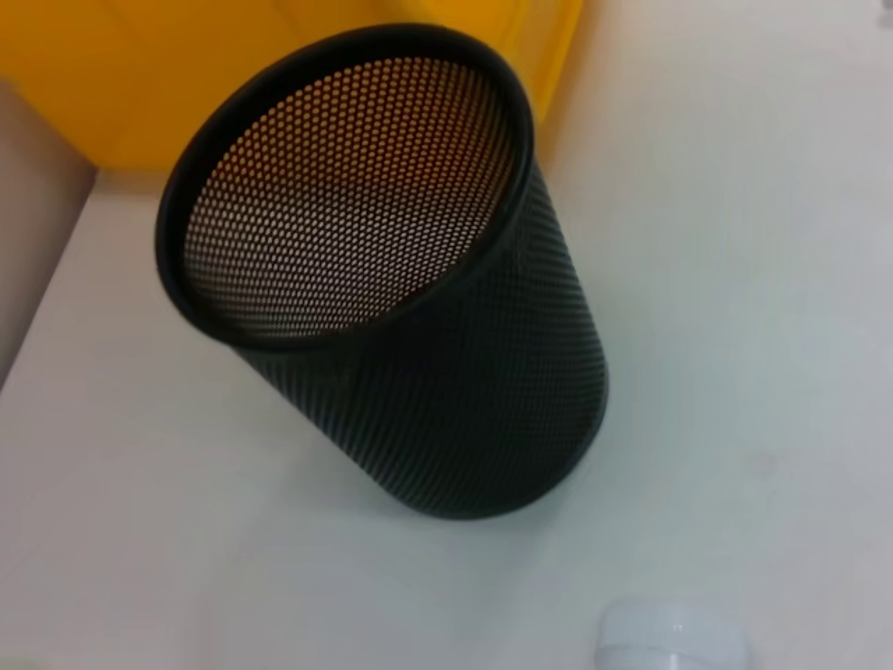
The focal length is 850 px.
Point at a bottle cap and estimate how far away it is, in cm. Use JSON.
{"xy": [670, 641], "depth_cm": 20.6}
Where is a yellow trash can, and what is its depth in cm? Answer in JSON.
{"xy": [154, 84], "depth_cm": 29.3}
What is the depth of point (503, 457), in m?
0.21
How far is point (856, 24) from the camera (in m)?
0.28
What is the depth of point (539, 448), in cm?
21.5
